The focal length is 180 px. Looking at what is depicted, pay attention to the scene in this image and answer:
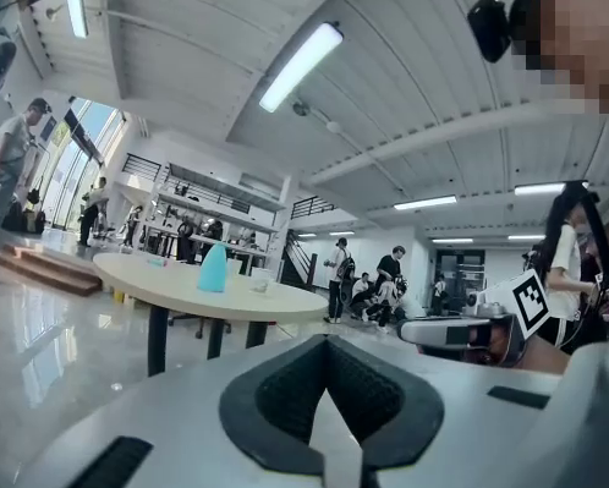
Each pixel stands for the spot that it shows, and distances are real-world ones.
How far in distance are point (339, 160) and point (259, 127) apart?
1475mm

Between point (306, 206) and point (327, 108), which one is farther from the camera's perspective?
point (306, 206)

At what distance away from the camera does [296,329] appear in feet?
8.523

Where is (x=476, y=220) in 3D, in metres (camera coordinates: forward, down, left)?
(3.617, -0.633, -4.412)

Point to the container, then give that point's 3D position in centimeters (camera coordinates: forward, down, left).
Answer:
(212,269), at (49.4, 7.1, 26.1)

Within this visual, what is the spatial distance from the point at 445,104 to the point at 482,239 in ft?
15.252

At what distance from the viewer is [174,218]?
124.09 inches

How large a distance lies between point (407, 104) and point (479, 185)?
84.65 inches

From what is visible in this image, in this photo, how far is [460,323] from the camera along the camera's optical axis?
14.4 centimetres

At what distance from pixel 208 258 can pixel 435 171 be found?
3460 mm

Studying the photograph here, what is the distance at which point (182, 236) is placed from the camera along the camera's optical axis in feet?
5.745

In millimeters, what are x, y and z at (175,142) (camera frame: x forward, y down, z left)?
(6304, -4148, 5349)

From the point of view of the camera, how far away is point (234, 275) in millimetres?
943

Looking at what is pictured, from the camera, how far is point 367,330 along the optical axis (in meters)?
3.032

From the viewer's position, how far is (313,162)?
3371 millimetres

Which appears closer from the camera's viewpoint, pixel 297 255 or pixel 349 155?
pixel 349 155

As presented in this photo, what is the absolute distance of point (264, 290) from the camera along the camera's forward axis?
0.613 m

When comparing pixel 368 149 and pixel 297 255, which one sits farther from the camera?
pixel 297 255
